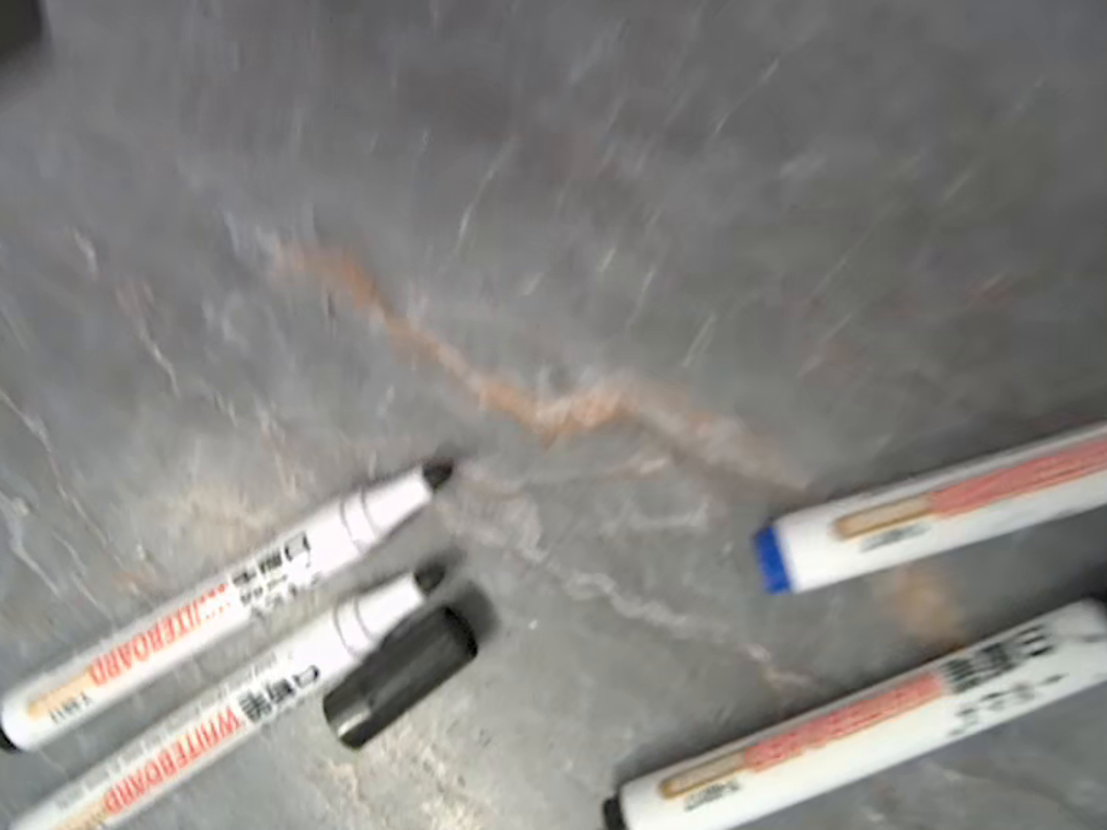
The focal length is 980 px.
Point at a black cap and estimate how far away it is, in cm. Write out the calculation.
Position in the image: (430, 648)
Edges: (330, 725), (465, 619)
Size in pixels = sqrt((465 - 330)^2 + (725 - 619)^2) = 172 px
Physical size ≈ 3.8 cm
Distance from the camera = focal length * physical size / size in pixels = 980 * 3.8 / 172 = 21.7 cm
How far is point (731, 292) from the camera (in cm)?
20.5
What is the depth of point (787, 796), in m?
0.19
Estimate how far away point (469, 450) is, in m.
0.22
